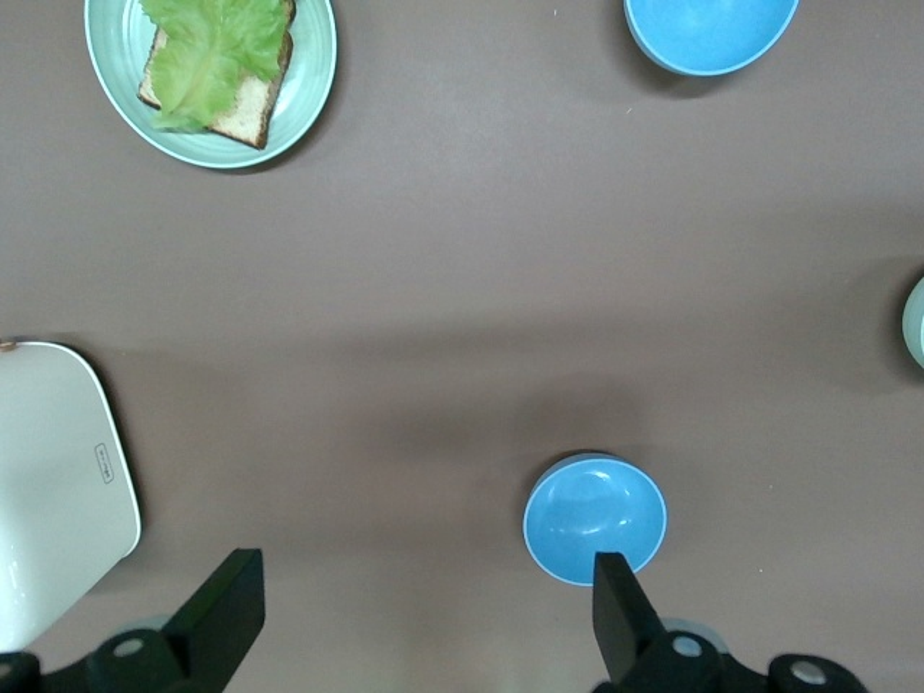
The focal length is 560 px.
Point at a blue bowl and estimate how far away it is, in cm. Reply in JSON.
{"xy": [595, 504], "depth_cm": 56.3}
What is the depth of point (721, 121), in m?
0.481
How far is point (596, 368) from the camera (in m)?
0.534
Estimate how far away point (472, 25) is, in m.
0.461
